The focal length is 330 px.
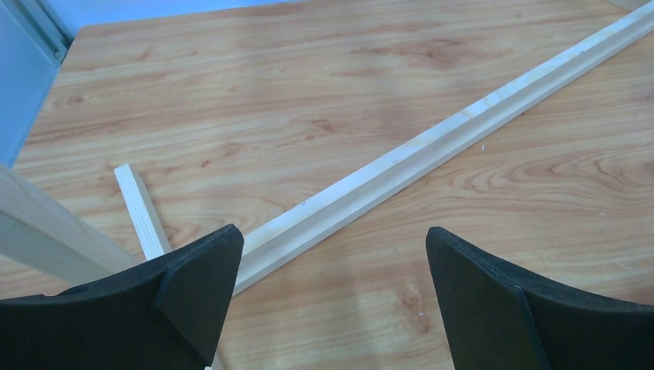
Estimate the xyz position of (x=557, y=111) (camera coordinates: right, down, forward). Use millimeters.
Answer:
(215, -74, 316)

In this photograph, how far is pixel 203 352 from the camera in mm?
110

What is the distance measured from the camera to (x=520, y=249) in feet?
0.786

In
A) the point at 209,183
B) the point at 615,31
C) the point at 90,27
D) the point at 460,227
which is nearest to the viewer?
the point at 460,227

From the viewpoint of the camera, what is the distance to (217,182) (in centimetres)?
28.4

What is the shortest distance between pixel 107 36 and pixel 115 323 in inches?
18.95

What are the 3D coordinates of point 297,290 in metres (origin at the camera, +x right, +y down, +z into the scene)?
(-0.024, 0.070, 0.229)

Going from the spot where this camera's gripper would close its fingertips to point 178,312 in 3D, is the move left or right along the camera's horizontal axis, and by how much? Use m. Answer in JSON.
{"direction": "left", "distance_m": 0.042}

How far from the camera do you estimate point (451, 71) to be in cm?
35.6

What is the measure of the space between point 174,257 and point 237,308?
0.458 ft

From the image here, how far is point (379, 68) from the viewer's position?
362 mm

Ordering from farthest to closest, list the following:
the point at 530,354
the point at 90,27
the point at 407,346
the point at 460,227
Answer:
the point at 90,27 > the point at 460,227 > the point at 407,346 > the point at 530,354

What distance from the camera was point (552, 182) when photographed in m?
0.272

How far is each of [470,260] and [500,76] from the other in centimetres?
31.3

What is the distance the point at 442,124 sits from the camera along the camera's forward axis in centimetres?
25.0

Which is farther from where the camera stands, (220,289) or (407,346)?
(407,346)

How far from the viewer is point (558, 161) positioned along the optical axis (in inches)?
11.14

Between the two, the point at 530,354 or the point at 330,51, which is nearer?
the point at 530,354

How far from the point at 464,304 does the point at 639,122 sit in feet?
1.082

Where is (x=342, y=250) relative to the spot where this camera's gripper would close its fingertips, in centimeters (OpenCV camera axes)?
(0.7, 2.7, 9.5)

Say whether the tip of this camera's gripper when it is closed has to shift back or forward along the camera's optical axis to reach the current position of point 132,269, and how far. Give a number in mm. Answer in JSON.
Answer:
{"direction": "back", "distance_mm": 57}

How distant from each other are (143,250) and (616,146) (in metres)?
0.395

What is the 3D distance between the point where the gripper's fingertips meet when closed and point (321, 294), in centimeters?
9.5

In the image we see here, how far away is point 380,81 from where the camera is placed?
0.350 m

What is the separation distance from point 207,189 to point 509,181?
0.251 meters

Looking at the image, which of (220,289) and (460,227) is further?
(460,227)

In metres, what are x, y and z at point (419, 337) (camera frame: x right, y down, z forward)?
(0.055, 0.094, 0.210)
